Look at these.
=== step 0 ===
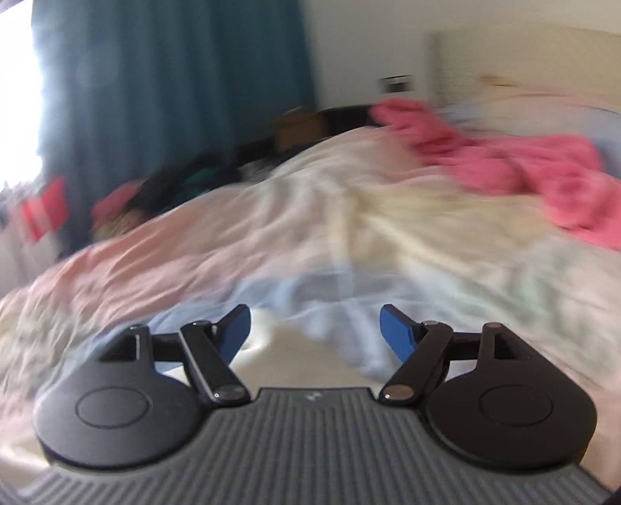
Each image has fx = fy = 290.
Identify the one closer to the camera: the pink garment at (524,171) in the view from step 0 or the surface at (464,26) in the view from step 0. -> the pink garment at (524,171) in the view from step 0
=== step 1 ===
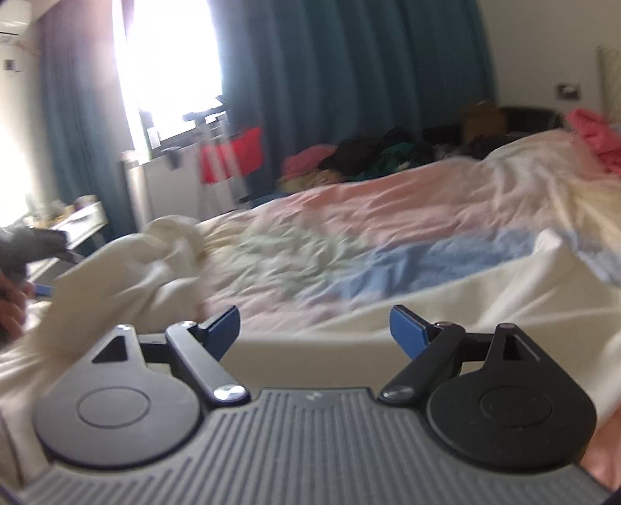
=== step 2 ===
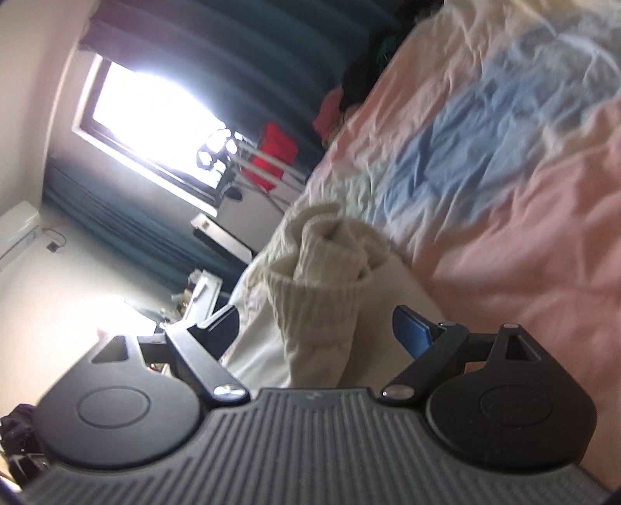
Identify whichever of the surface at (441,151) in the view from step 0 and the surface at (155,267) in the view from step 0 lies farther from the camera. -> the surface at (441,151) in the view from step 0
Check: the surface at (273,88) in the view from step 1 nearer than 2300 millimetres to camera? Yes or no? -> yes
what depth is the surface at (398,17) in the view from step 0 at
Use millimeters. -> 1036 millimetres
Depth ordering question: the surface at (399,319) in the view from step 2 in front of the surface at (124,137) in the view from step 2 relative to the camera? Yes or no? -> yes
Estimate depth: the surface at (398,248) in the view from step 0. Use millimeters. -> 357 millimetres
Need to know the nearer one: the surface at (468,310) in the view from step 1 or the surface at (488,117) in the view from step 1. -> the surface at (468,310) in the view from step 1
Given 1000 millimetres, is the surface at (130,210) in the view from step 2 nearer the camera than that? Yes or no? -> no
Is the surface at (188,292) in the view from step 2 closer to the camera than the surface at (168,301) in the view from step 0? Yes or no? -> no
